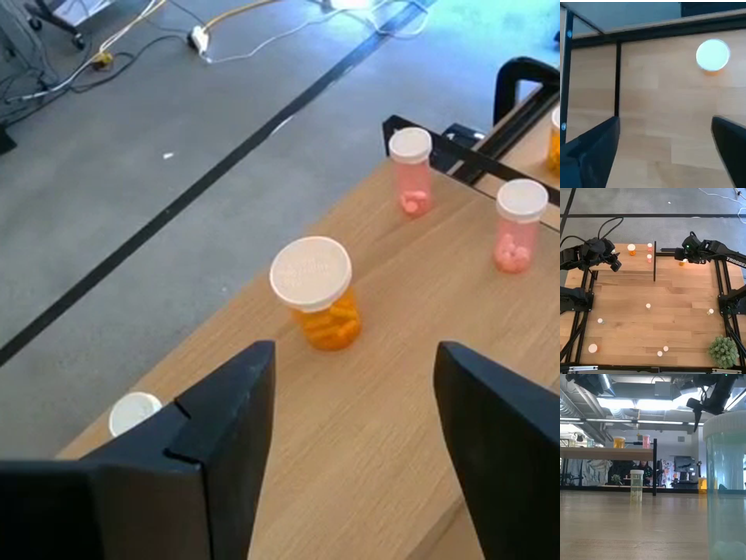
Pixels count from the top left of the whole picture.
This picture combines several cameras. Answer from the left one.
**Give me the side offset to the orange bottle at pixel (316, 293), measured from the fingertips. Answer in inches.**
0.2 inches left

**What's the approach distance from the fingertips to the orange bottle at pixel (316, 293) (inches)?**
6.3 inches

